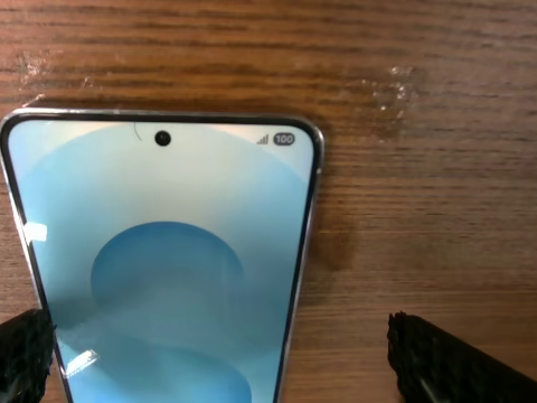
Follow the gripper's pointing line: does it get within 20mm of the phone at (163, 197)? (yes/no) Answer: No.
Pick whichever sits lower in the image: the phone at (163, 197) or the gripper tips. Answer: The gripper tips.
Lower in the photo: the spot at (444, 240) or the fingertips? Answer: The fingertips.
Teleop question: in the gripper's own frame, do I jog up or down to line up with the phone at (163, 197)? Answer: Up.
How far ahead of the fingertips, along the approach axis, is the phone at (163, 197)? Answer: Roughly 0.3in.
